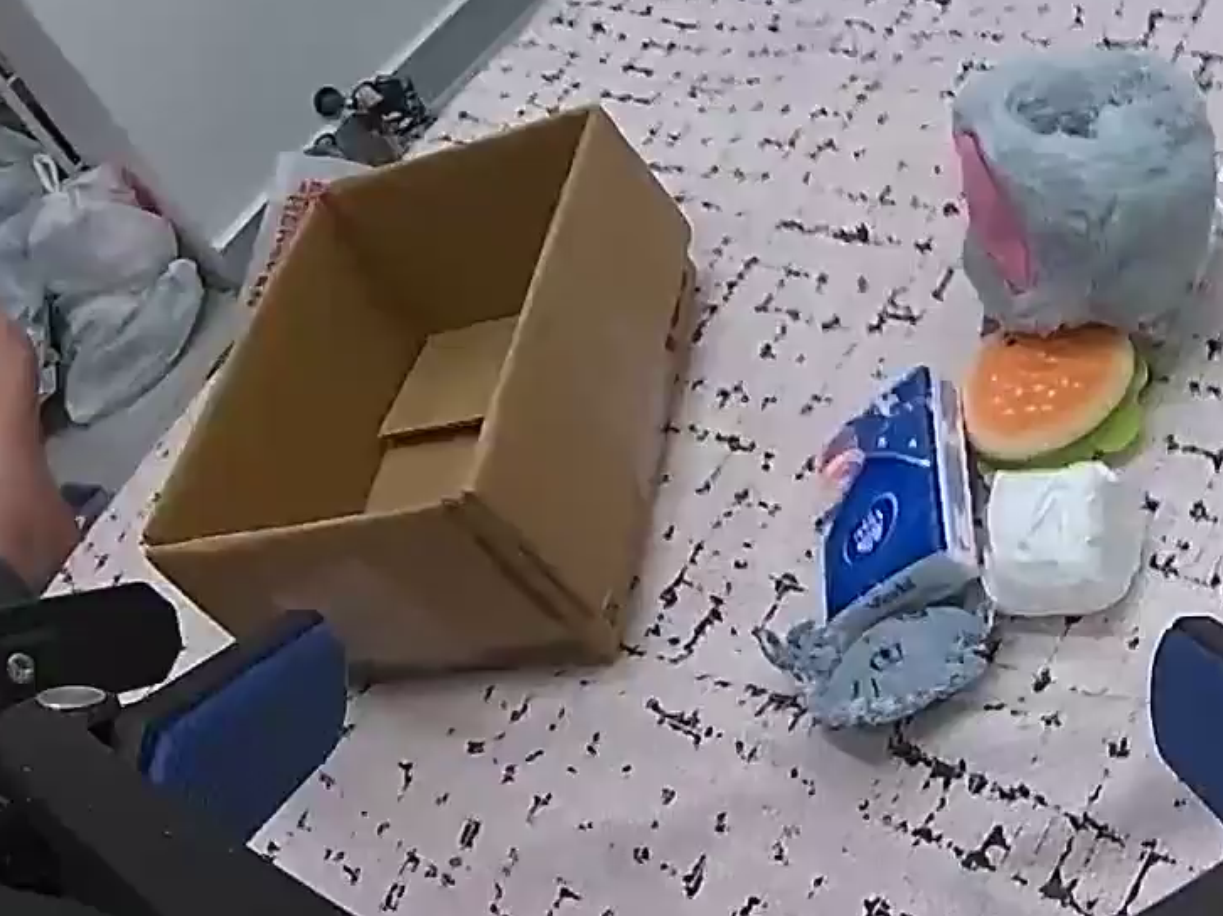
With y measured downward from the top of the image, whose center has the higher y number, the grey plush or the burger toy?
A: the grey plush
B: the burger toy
B
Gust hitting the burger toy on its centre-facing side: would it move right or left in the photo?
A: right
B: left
A
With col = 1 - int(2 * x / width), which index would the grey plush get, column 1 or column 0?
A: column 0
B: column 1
A
